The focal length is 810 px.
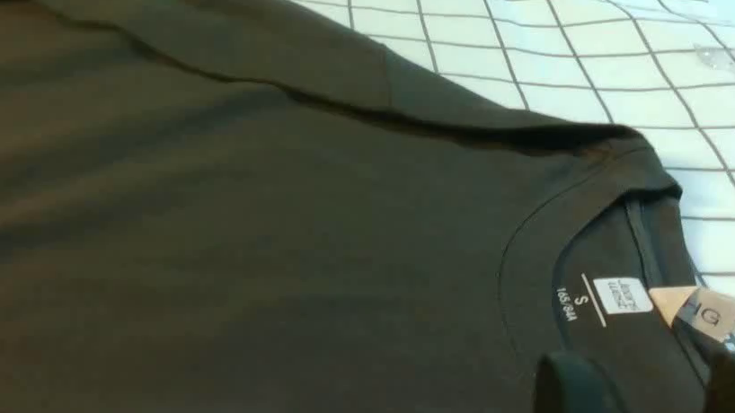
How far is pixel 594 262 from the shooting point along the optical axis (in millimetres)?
355

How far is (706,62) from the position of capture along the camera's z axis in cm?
52.1

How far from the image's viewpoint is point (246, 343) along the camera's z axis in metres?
0.290

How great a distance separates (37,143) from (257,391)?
0.166 meters

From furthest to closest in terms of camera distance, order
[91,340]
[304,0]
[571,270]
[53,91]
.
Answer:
1. [304,0]
2. [53,91]
3. [571,270]
4. [91,340]

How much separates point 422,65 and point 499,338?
21.5cm

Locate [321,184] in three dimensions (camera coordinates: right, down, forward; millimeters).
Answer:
(-21, -10, 370)

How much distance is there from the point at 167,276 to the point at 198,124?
0.105 meters

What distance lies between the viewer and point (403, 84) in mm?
440

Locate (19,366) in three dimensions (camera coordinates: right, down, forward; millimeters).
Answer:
(-114, 53, 268)

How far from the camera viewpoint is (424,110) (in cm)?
42.4

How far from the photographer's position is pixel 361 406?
0.907 ft

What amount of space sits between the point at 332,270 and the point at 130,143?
4.63 inches

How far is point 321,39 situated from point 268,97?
0.207ft

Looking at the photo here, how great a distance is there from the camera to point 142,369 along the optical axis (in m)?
0.275

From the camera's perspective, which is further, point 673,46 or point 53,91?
point 673,46

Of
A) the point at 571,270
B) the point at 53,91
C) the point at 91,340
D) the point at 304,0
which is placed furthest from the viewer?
the point at 304,0

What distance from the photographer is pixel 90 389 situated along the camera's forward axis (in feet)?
0.871

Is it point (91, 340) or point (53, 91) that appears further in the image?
point (53, 91)

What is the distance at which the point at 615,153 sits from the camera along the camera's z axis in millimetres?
412

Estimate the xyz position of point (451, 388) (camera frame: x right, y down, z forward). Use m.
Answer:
(0.030, 0.064, 0.288)

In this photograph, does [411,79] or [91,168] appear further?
[411,79]

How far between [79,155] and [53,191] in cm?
2.7
